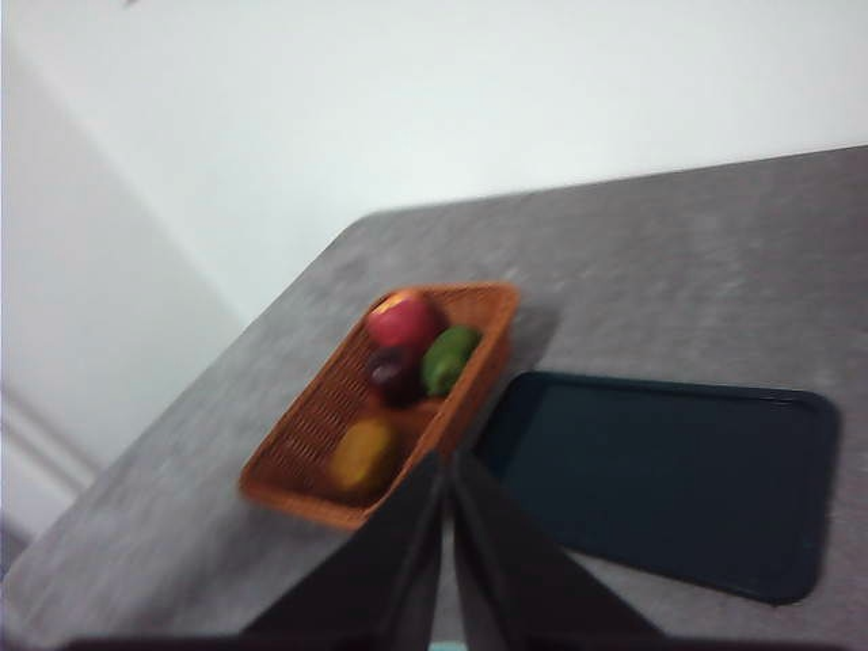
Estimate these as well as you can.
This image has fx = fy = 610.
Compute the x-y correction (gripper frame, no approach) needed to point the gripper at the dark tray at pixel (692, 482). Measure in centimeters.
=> right 17.4 centimeters, down 18.9 centimeters
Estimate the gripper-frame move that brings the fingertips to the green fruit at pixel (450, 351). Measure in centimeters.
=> right 0.6 centimeters, down 16.0 centimeters, forward 42.0 centimeters
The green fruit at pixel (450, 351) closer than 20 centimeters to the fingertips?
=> no
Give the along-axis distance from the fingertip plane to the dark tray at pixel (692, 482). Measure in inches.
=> about 10.2 inches
